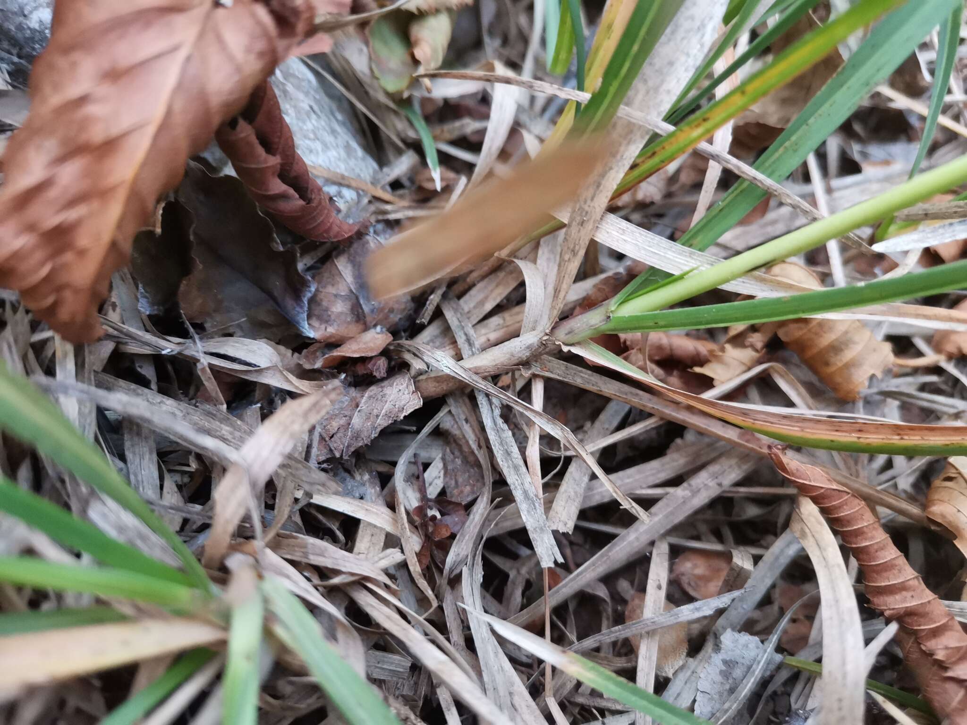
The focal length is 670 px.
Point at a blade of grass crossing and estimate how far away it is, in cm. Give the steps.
Pixel: (869, 686)
Opposite edges: (782, 658), (931, 709)
Size in the image = sqrt((931 - 782)^2 + (709 - 658)^2) = 157 px
Actual size: about 3.2 cm
Distance from the camera = focal length * actual size / size in the image = 670 * 3.2 / 157 = 13.7 cm
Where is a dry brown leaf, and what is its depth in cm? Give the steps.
Pixel: (482, 220)
Opposite edges: (370, 286), (600, 149)
Size in the image = sqrt((600 - 370)^2 + (286 - 149)^2) = 268 px
Actual size: about 4.2 cm
Distance from the camera = focal length * actual size / size in the image = 670 * 4.2 / 268 = 10.5 cm
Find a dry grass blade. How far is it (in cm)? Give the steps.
Pixel: (649, 528)
Opposite edges: (513, 622), (750, 454)
Size in the image = sqrt((750 - 513)^2 + (622 - 454)^2) = 291 px
Actual size: about 6.8 cm
Distance from the camera = focal length * actual size / size in the image = 670 * 6.8 / 291 = 15.7 cm
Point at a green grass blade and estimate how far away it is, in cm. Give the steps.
Pixel: (424, 137)
Opposite edges: (413, 96), (439, 189)
Size in the image = sqrt((439 - 413)^2 + (189 - 96)^2) = 97 px
Actual size: about 2.6 cm
Distance from the camera = focal length * actual size / size in the image = 670 * 2.6 / 97 = 18.0 cm
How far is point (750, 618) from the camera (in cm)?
15.5
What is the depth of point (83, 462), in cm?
9.3
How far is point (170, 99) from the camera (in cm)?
10.1
